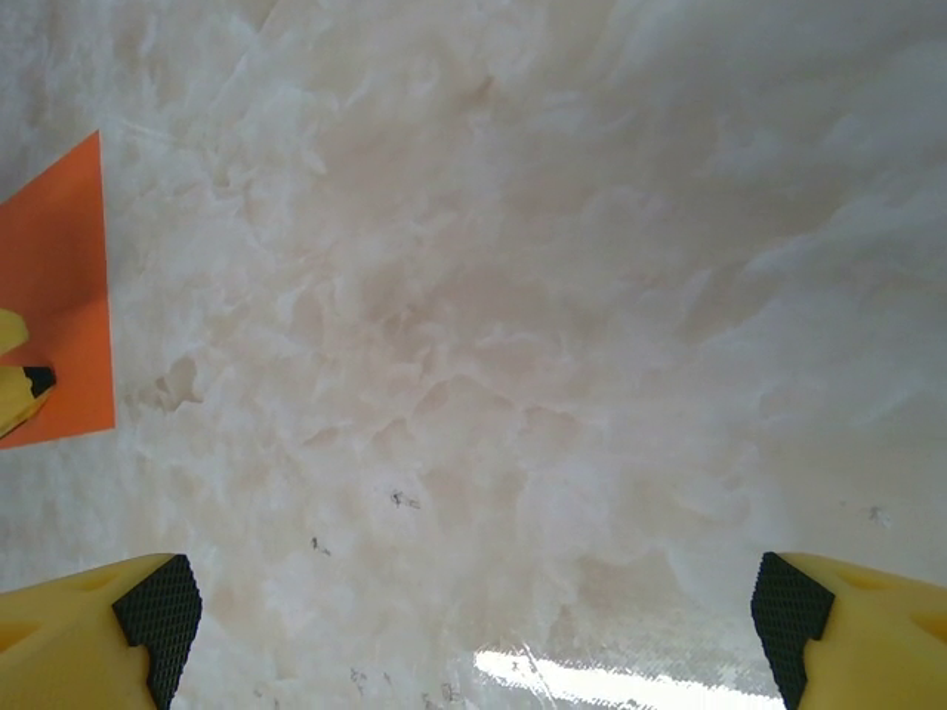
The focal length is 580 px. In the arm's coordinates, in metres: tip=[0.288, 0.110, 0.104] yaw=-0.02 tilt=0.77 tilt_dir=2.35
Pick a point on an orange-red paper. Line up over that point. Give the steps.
Orange-red paper: pixel (54, 281)
Spot straight below the gripper: (657, 495)
Error right in the picture: about -0.407 m
Error up in the picture: about 0.108 m
Picture right, in the arm's axes = (cos(yaw), sin(yaw)) = (cos(-0.02), sin(-0.02)) = (1.000, -0.020)
Picture up, in the arm's axes = (-sin(yaw), cos(yaw)) = (0.020, 1.000)
Move = error right * picture right + error up * picture up = -0.407 * (1.000, -0.020) + 0.108 * (0.020, 1.000) = (-0.405, 0.116) m
Goal = tip + move = (0.288, 0.110) + (-0.405, 0.116) = (-0.117, 0.226) m
Distance to move = sqrt((-0.405)^2 + 0.116^2) = 0.421 m
Lined up already (within 0.02 m)? 0.421 >= 0.02, so no
